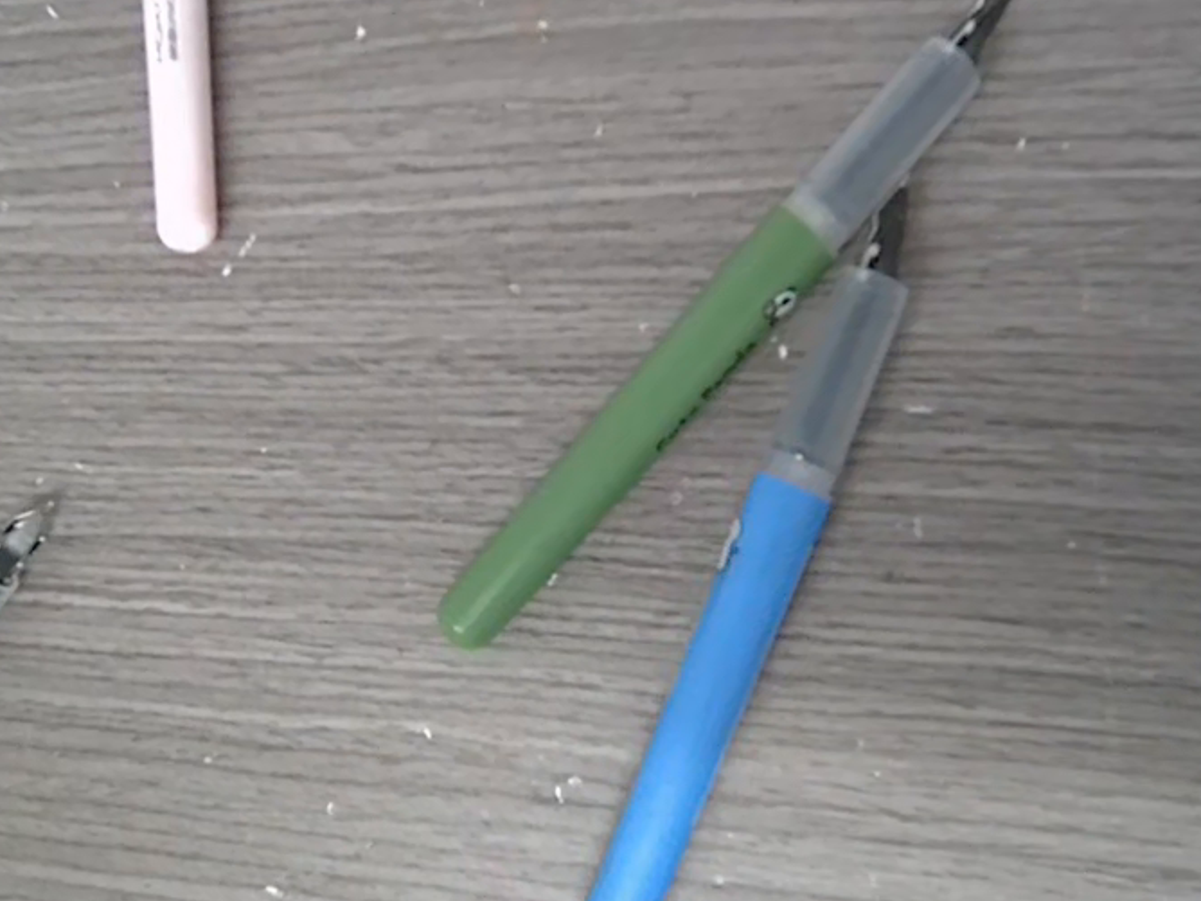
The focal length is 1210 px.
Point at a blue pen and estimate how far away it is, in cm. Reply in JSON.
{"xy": [865, 301], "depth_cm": 17.5}
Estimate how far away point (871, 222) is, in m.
0.18
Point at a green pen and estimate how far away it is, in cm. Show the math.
Pixel: (890, 135)
Edges: (446, 634), (1002, 12)
Apparent size = √((1002 − 446)² + (634 − 12)²) = 834 px
True size ≈ 12.0 cm
Depth = focal length × true size / apparent size = 1210 × 12.0 / 834 = 17.4 cm
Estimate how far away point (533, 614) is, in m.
0.20
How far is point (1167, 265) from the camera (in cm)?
17.0
